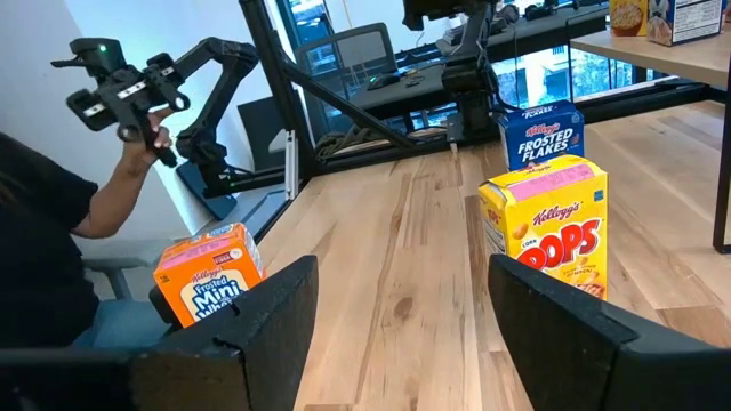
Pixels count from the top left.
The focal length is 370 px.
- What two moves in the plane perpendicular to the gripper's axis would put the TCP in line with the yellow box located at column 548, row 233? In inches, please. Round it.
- right: 4 in, down: 2 in
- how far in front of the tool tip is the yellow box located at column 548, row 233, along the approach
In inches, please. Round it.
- 5 in
